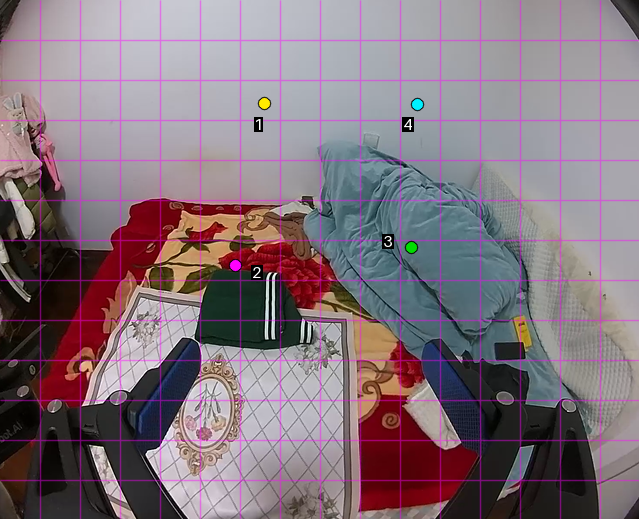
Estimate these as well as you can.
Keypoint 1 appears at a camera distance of 104cm.
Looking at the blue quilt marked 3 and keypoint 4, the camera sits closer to the blue quilt marked 3.
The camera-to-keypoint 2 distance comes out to 107cm.
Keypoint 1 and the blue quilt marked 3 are 89cm apart.
